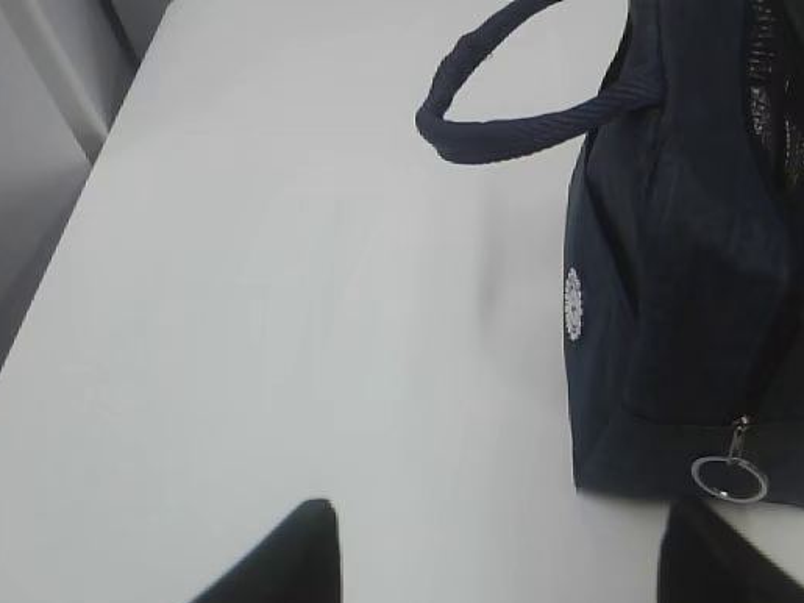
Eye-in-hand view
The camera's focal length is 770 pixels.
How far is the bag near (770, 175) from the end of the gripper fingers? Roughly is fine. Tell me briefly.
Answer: The bag near (770, 175) sits 17 cm from the gripper's fingertips.
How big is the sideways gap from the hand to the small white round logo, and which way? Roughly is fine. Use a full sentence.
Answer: The lateral move that lines the hand up with the small white round logo is 4 cm right.
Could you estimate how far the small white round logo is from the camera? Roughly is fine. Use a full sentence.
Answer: The camera depth at the small white round logo is 35 cm.
